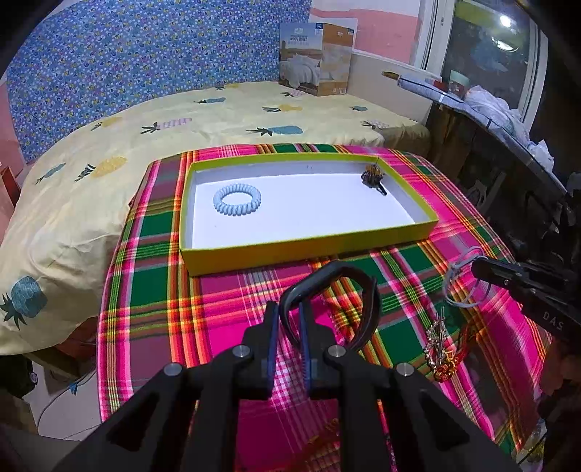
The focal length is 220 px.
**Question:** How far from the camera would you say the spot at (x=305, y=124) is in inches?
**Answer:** 26.9in

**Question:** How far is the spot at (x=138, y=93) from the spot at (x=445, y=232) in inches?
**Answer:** 55.2in

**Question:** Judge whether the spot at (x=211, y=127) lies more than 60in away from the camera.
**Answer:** no

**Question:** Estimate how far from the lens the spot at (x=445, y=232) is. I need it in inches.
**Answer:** 10.4in

